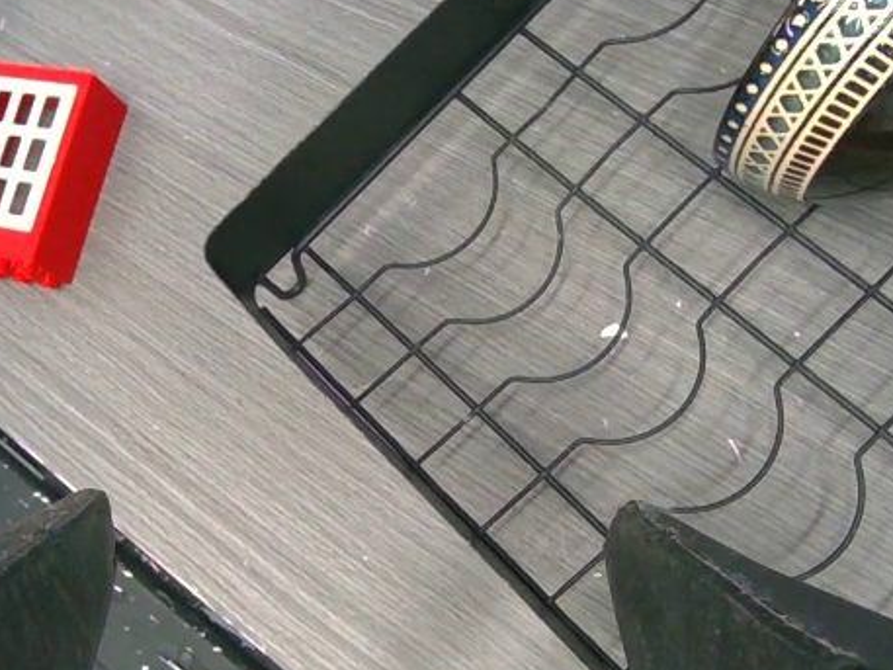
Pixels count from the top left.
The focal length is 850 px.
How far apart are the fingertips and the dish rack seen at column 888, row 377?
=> About 24.2 cm.
